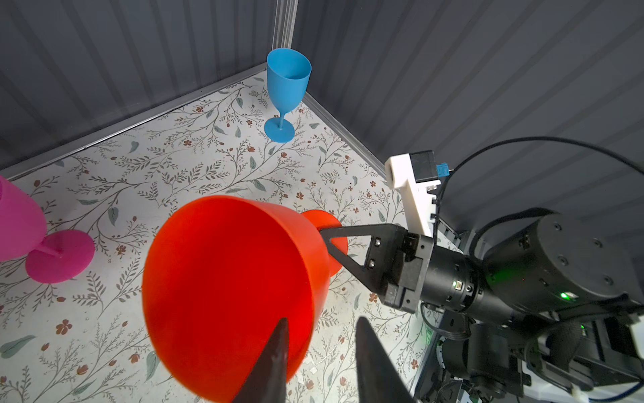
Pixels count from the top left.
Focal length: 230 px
(1) Of the surface at 367,55 and the surface at 422,348, is the latter farther from the camera?
Solution: No.
(2) I'd like the distance from the camera to the surface at 316,309.
Solution: Approximately 4.1 inches.
(3) Can you measure the surface at 422,348 to the surface at 418,187?
Solution: Approximately 14.3 inches.
(4) Please report the distance between the lens and the surface at 418,187.
Solution: Approximately 9.2 inches.
(5) More than 40 inches between the camera and the surface at 275,170?
Solution: No.
